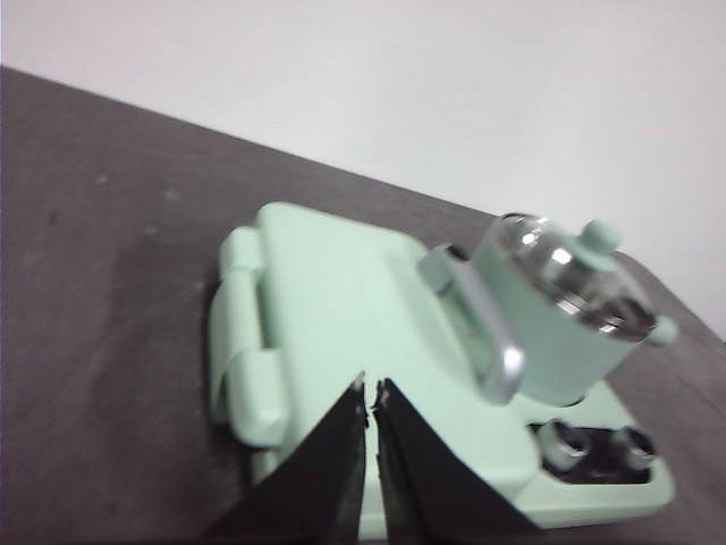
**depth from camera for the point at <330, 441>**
around 9.1 centimetres

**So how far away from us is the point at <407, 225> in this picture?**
around 73.1 centimetres

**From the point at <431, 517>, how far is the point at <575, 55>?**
around 84.6 centimetres

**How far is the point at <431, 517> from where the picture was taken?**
around 7.0 centimetres

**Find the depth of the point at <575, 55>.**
around 77.6 centimetres

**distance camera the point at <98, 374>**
around 33.5 centimetres

